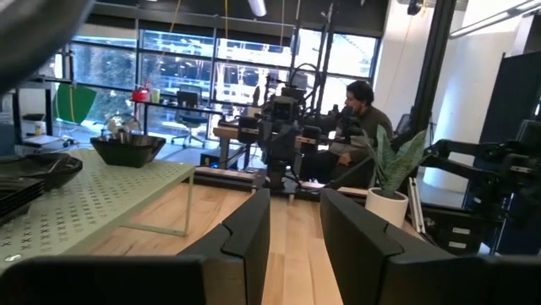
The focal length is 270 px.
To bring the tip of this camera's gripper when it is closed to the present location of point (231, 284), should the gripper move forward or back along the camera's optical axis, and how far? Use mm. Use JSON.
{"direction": "back", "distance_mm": 62}

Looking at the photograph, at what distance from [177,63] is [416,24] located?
352.7cm

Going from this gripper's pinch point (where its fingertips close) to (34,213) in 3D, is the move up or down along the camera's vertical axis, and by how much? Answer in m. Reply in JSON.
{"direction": "down", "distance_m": 0.035}

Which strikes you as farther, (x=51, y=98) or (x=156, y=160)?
(x=51, y=98)

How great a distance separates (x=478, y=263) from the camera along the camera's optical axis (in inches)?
1.41

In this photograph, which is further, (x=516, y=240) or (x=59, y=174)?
(x=516, y=240)

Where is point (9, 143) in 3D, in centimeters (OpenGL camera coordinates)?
(-286.9, 13.0, -295.8)

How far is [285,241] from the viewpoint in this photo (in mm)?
545

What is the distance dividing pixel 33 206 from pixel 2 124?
381.9 cm

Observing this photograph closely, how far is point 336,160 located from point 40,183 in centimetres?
228.2

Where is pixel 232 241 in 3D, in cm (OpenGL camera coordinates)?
(-0.9, -2.0, -6.5)

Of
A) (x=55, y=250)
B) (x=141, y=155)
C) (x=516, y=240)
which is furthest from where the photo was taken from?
(x=516, y=240)

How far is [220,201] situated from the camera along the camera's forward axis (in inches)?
27.55

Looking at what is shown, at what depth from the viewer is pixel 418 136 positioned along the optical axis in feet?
2.009

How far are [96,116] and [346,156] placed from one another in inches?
163.06

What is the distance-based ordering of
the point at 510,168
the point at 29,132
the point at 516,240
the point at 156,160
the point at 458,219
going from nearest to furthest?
the point at 156,160 → the point at 510,168 → the point at 458,219 → the point at 516,240 → the point at 29,132

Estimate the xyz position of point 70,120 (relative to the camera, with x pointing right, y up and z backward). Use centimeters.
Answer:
(-310.7, 53.4, -416.8)

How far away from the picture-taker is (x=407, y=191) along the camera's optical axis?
741 mm

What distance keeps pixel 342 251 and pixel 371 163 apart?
72.7 centimetres

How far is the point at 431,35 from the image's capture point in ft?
2.258

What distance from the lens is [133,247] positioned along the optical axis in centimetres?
45.5

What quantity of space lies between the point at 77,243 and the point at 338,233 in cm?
22.9

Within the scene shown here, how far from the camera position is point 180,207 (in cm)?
63.0

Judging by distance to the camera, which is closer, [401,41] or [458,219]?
[458,219]

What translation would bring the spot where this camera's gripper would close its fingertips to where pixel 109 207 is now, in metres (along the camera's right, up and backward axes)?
(-0.184, -0.036, -0.180)

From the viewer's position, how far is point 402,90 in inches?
151.78

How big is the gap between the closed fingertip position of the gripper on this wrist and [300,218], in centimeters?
57.0
